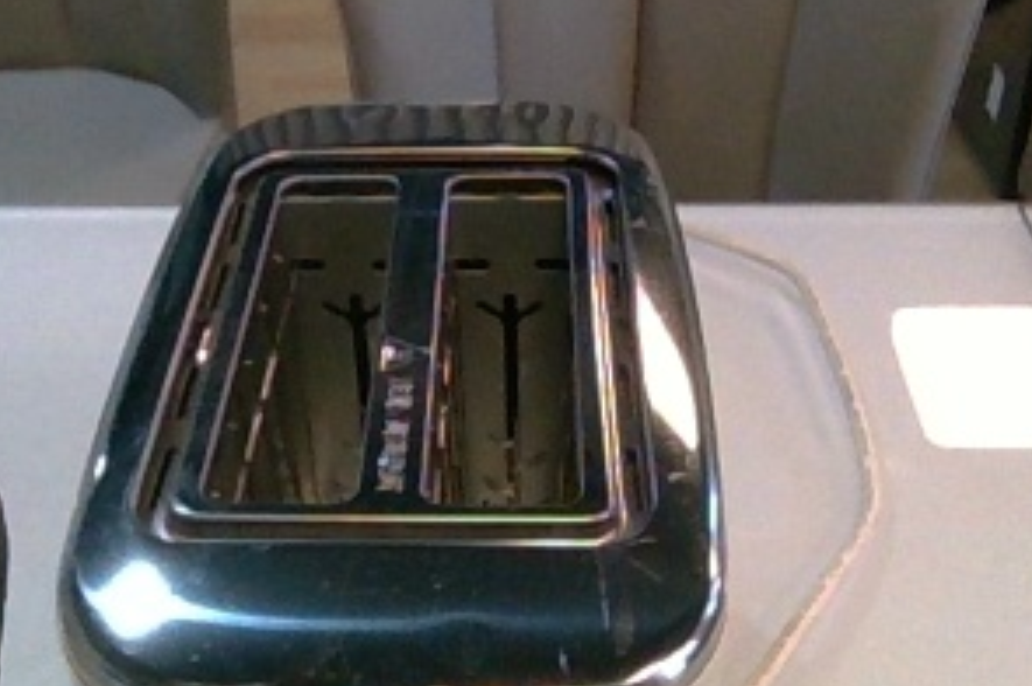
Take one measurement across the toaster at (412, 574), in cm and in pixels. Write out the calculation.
Physical span ≈ 14.3 cm
Edges: (61, 574), (722, 574)
Span in pixels = 722 - 61 = 661 px
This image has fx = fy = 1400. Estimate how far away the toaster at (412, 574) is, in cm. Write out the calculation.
Depth = focal length × physical span / span in pixels = 1400 × 14.3 / 661 = 30.3 cm
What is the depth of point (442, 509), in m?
0.314
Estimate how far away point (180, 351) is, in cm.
36.8
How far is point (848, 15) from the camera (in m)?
1.086
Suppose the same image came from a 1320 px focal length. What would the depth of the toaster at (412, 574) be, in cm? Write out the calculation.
Depth = focal length × physical span / span in pixels = 1320 × 14.3 / 661 = 28.6 cm
